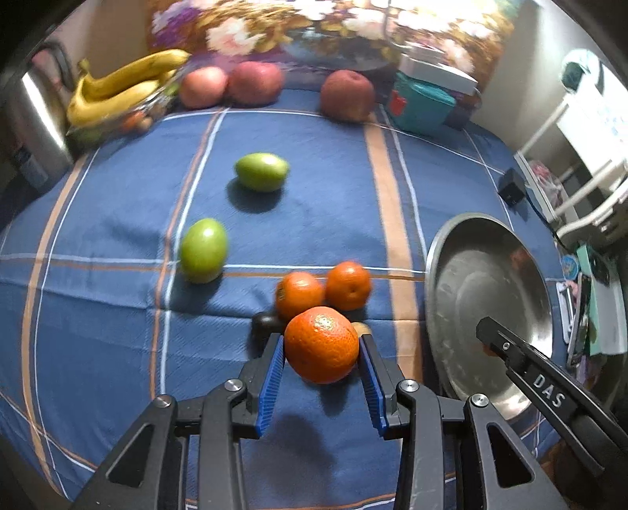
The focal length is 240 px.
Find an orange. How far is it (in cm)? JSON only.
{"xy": [321, 346], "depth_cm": 10.2}
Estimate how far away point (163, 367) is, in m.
0.15
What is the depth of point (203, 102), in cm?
23.7
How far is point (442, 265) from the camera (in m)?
0.22
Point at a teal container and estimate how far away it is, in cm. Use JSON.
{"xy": [417, 107], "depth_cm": 25.5}
